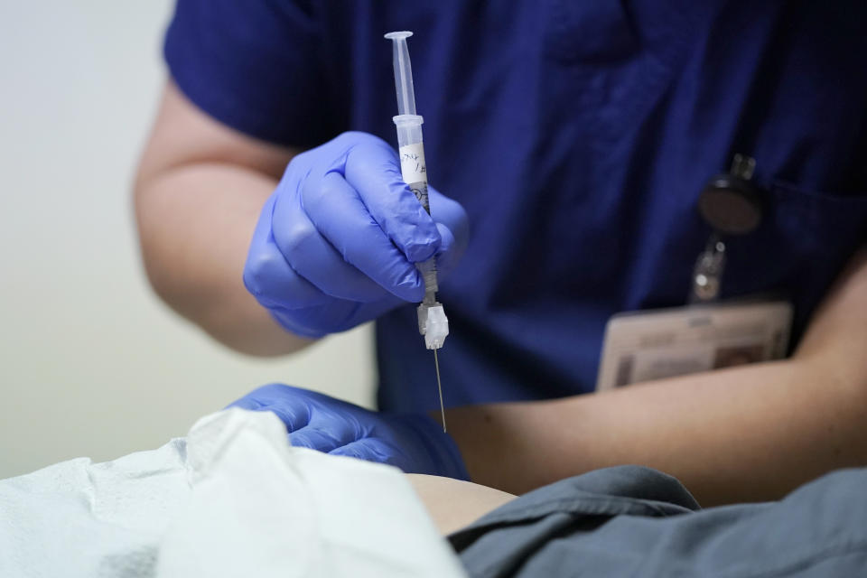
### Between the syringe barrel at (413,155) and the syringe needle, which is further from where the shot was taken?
The syringe needle.

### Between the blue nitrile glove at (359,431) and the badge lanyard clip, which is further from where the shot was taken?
The badge lanyard clip.

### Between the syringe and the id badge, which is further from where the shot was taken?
The id badge.

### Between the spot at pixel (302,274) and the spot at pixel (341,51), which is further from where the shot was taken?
The spot at pixel (341,51).

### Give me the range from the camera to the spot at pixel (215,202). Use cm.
I'd estimate 54.1 cm.

